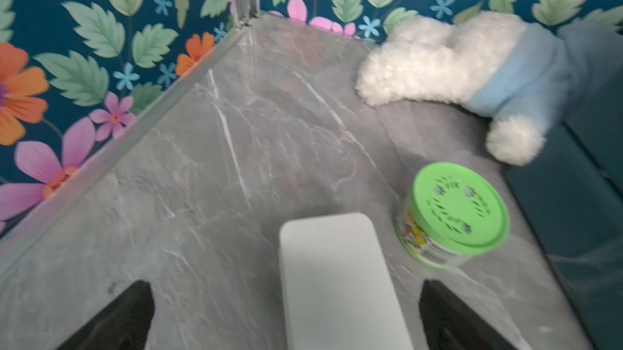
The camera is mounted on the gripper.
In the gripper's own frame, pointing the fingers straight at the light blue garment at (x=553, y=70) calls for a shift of 9.5 inches right and 1.0 inches up.
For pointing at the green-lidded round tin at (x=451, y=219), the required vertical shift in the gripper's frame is down.
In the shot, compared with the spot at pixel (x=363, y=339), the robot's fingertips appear higher.
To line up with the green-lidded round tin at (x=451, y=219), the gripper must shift right.
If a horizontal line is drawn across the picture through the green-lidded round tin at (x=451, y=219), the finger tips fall below it.
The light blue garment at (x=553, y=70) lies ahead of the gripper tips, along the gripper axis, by 7.5 inches.
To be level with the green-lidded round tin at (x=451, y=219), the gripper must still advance 3.7 inches.
